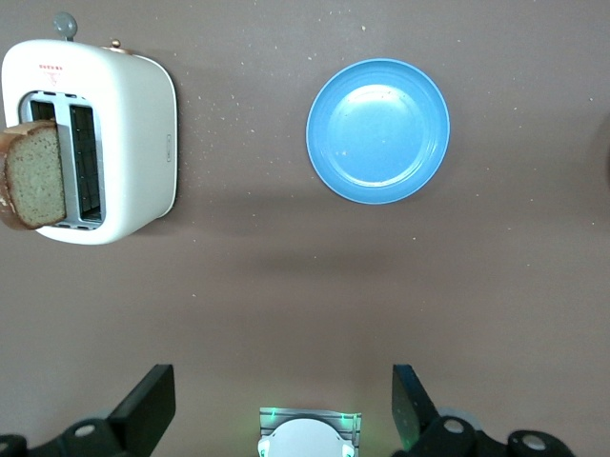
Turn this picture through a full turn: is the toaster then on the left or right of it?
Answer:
left
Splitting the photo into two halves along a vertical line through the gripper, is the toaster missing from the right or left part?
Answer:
right
